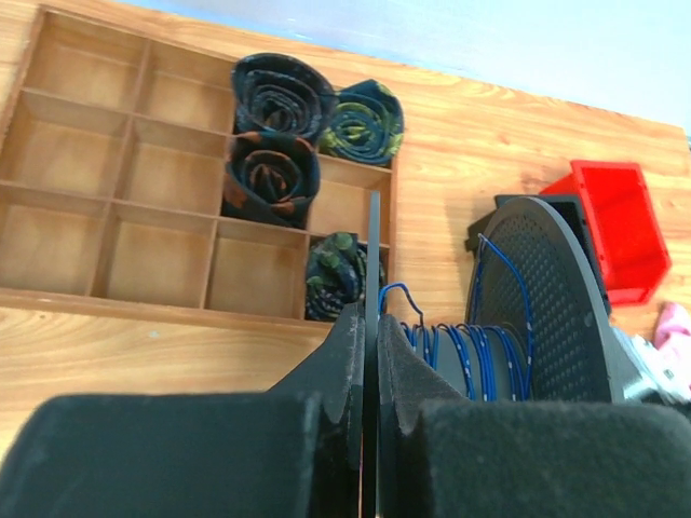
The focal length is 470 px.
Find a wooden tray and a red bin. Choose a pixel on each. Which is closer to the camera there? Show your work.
Wooden tray: pixel (100, 236), depth: about 37.2 cm
Red bin: pixel (606, 183), depth: about 61.4 cm
Compare the depths: 37.2 < 61.4
Closer to the camera: wooden tray
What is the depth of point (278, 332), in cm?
44.8
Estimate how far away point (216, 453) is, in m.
0.03
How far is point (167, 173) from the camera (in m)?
0.45
